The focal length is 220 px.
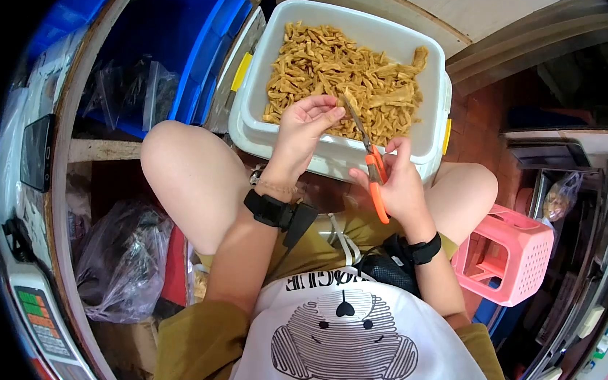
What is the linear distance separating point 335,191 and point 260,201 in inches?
22.03

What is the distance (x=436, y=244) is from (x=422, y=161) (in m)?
0.18

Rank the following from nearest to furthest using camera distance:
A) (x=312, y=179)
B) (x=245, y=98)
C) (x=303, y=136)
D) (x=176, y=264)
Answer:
(x=303, y=136) < (x=245, y=98) < (x=176, y=264) < (x=312, y=179)

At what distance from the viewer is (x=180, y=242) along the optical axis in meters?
0.55

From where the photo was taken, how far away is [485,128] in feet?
2.67

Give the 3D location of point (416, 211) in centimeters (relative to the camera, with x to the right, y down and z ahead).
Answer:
(16.1, 3.0, 28.9)

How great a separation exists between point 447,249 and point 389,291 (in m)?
0.20

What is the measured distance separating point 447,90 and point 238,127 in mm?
572

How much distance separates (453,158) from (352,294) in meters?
0.88

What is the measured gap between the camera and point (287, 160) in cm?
27.8

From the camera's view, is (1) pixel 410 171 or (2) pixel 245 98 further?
(2) pixel 245 98

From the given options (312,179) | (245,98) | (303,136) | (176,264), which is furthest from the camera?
(312,179)

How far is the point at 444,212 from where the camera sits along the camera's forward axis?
1.169ft

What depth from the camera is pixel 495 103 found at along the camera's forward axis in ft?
2.55

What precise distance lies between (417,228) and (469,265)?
97.3 cm

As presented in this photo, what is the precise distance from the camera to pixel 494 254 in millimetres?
810

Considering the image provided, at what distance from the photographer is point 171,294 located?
0.57 metres

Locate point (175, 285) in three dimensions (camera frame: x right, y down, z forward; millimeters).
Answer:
(-410, 283, 562)

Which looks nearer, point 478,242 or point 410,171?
point 410,171

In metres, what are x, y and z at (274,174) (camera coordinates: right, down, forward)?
(-0.038, -0.020, 0.282)

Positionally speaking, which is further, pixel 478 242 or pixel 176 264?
pixel 478 242

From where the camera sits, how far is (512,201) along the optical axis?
86.0cm

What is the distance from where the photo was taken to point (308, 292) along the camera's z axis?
0.29 meters
